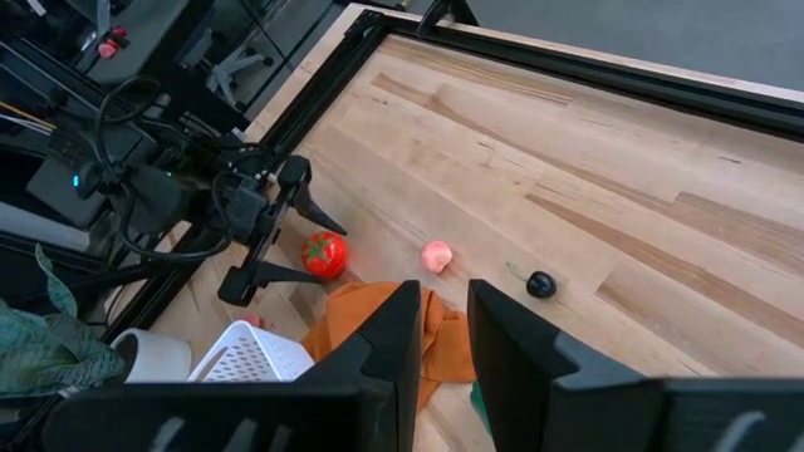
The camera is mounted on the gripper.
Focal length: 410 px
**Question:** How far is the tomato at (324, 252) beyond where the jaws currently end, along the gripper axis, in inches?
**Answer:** 13.2 in

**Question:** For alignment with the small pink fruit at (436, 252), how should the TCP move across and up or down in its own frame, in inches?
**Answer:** 0.6 in right, then 4.6 in down

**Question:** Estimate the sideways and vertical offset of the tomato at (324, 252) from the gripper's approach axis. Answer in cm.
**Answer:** 11.0 cm left, then 13.9 cm down

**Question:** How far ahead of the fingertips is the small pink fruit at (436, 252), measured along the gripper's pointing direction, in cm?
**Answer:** 28.6 cm

